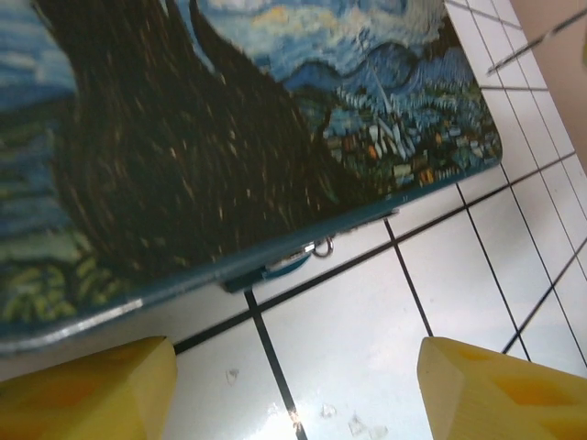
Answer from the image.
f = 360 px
Q1. What tool-frame translation puts the tip on the painted box at 229,119?
A1. left by 13 millimeters, then up by 60 millimeters, then back by 1 millimeter

